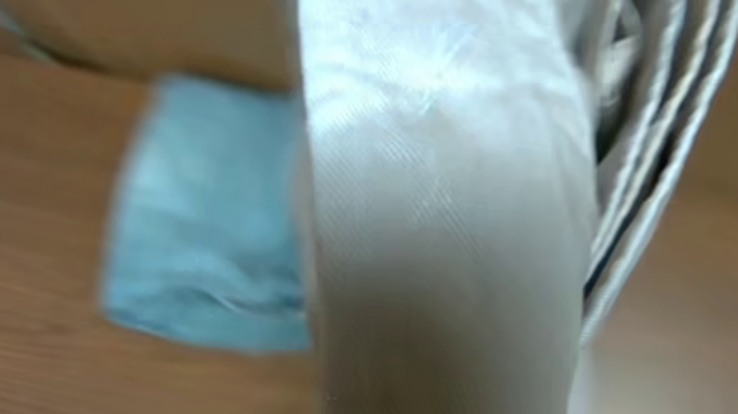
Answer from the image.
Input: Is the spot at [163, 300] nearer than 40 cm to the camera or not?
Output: nope
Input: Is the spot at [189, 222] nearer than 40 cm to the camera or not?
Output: nope
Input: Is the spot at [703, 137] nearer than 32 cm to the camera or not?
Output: nope
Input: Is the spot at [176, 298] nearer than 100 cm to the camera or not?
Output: yep
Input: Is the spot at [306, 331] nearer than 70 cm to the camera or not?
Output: yep
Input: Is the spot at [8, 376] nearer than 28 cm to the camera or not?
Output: nope
